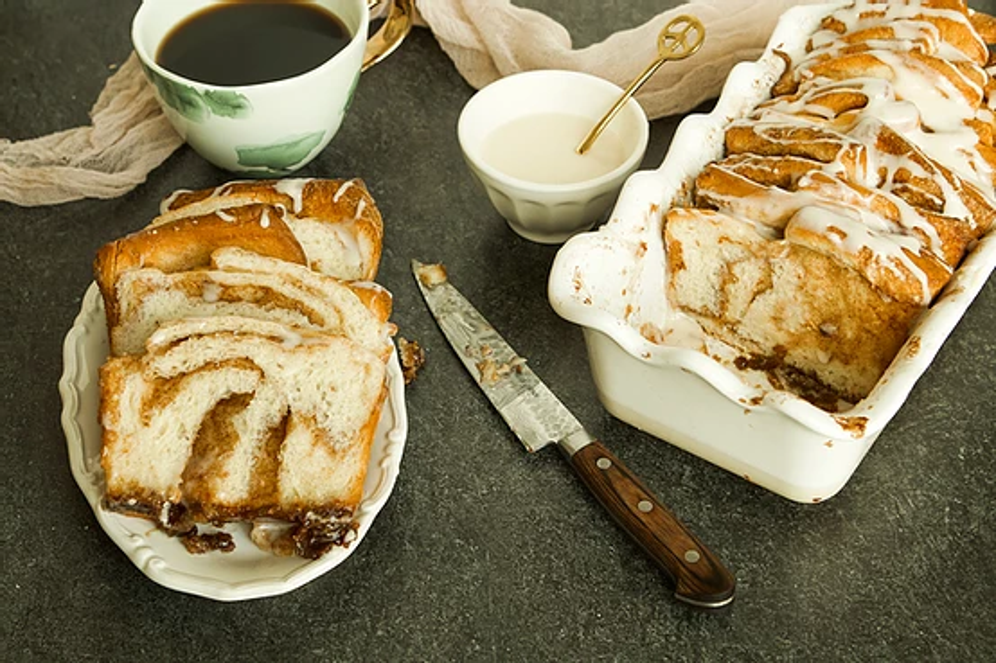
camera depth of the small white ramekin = 89.1 cm
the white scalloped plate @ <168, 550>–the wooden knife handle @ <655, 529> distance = 22.8 cm
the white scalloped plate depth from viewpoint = 78.0 cm
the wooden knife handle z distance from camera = 79.1 cm
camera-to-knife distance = 83.2 cm
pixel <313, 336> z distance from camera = 79.7 cm
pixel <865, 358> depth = 81.5 cm
